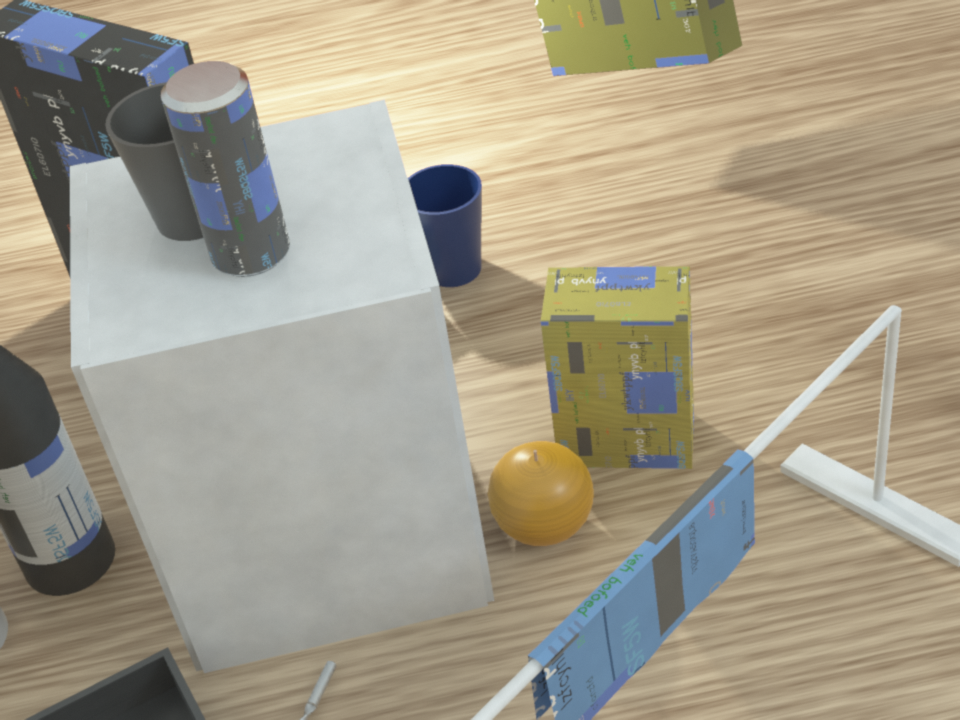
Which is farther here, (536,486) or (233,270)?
(536,486)

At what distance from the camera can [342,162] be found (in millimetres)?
1063

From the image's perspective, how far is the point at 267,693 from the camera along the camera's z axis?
113.1cm

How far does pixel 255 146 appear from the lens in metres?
0.926

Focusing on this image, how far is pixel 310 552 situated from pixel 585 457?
0.890 ft

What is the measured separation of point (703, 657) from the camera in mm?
1110

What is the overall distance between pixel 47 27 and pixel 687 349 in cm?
59.7

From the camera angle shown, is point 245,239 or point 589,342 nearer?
point 245,239

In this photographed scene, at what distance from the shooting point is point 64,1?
1954mm

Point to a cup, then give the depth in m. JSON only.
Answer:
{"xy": [452, 227], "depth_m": 1.388}

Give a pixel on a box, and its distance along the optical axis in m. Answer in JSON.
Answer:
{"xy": [621, 364], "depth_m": 1.172}

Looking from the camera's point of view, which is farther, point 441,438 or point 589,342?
point 589,342

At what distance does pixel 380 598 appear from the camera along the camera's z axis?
1.135m

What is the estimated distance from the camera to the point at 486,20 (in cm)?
179.8

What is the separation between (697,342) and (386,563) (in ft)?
1.291

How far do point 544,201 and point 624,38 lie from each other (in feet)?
0.662

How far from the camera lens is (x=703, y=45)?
1.339m

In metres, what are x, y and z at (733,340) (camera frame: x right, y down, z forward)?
(0.225, -0.017, 1.350)

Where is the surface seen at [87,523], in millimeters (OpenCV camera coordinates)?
(-310, 129, 1199)
